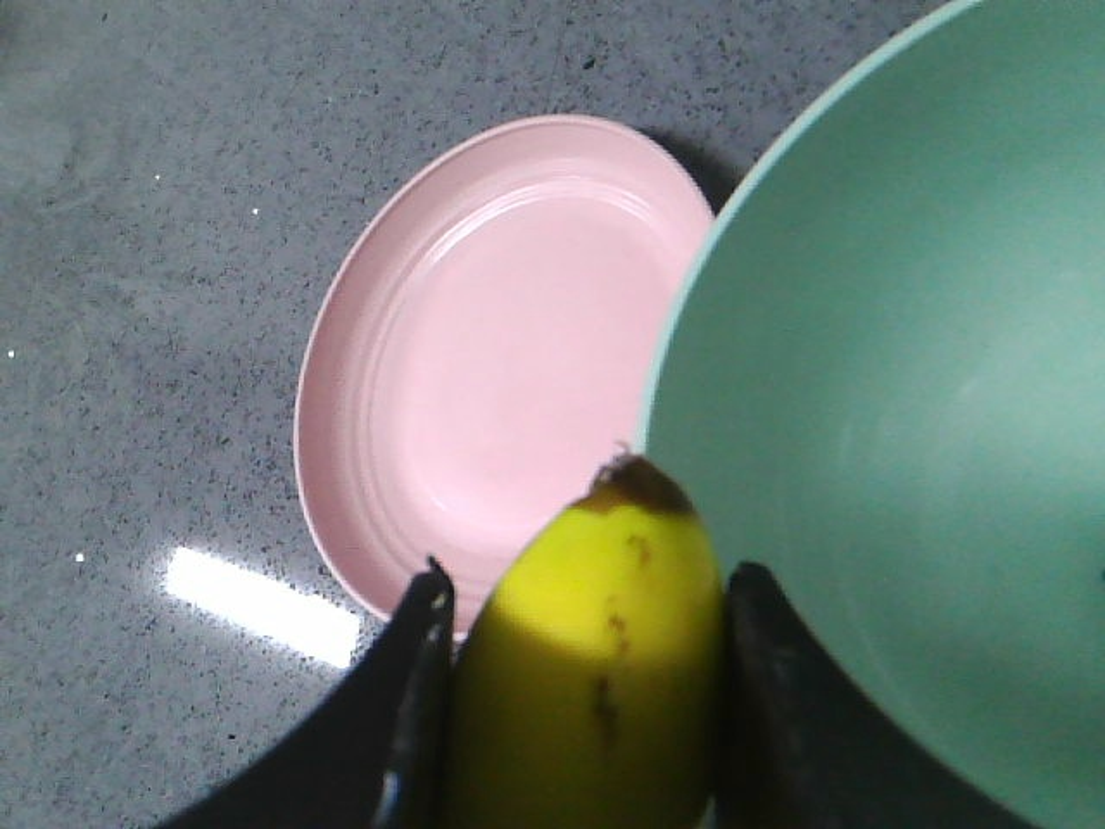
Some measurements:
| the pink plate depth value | 341 mm |
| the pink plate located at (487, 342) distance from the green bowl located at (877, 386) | 164 mm |
